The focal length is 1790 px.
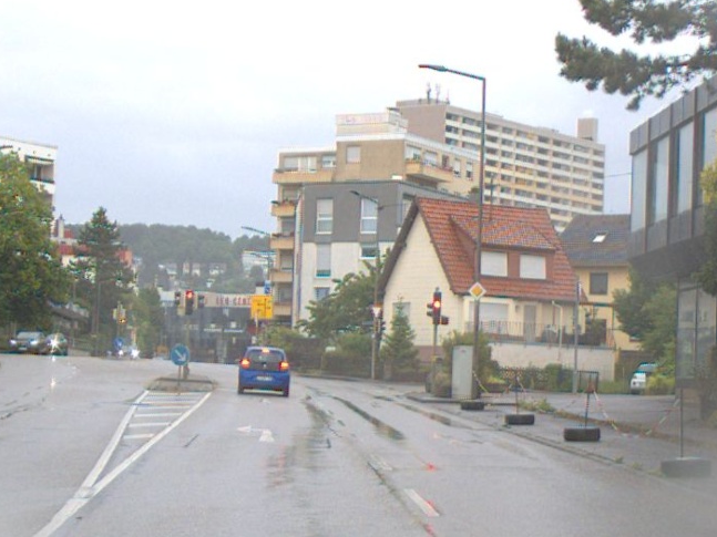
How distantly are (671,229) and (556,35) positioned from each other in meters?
9.20

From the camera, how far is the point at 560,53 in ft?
123

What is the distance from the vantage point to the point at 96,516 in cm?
1519

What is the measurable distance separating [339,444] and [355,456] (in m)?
2.38

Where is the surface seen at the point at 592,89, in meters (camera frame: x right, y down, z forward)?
(4.91, -3.58, 37.62)

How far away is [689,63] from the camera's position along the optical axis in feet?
119

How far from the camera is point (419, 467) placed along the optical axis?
22.1 m

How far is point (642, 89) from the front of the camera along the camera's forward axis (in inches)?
1453

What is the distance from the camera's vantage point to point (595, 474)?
21.8 meters

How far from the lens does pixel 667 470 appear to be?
22004 mm

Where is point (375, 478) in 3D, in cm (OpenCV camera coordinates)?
(19, 228, 2029)

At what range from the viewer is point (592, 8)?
34152mm

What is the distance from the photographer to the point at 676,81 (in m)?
36.9

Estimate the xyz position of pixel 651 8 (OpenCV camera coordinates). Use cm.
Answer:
(558, -473, 3432)
